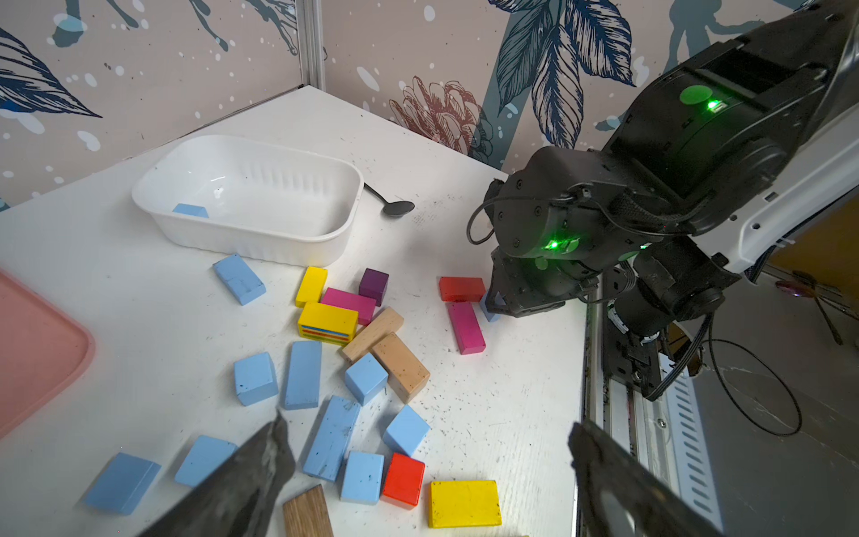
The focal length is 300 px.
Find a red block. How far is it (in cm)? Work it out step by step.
Location: (404, 482)
Edge pixels: (387, 476), (421, 486)
Size in the image = √((421 − 387)² + (486 − 476)²) = 35 px
Actual size ≈ 2.9 cm
Depth = focal length × actual size ÷ size in the image = 300 × 2.9 ÷ 35 = 24.9 cm
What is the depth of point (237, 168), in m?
0.444
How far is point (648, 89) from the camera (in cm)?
20.5
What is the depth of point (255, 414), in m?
0.280
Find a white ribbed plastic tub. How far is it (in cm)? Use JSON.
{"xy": [278, 196], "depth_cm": 46.2}
